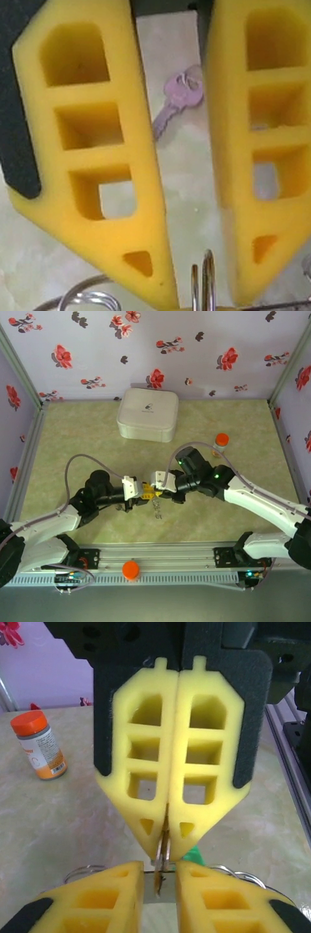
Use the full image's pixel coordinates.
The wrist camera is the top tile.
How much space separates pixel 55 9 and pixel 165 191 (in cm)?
20.7

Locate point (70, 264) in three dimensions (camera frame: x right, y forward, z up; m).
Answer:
(-0.044, 0.263, -0.057)

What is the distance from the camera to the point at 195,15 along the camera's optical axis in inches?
12.78

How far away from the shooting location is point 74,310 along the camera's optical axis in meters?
0.26

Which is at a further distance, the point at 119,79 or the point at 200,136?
the point at 200,136

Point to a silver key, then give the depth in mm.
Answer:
(179,97), 300 mm

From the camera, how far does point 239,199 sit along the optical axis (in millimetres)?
87

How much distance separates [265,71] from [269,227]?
2.9 centimetres

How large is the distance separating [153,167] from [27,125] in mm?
23

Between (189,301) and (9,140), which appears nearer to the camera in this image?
(9,140)

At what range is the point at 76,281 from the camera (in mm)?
261

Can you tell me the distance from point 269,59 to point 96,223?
0.149 feet

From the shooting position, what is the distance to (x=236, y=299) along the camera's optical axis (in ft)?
0.31

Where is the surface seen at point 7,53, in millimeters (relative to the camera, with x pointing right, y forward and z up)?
(-24, 82, 17)

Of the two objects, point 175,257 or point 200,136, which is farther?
point 200,136

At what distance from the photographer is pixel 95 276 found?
0.851ft

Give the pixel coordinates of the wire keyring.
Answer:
(201,294)

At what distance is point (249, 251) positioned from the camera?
90 mm

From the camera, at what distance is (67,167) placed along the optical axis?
8.6 centimetres
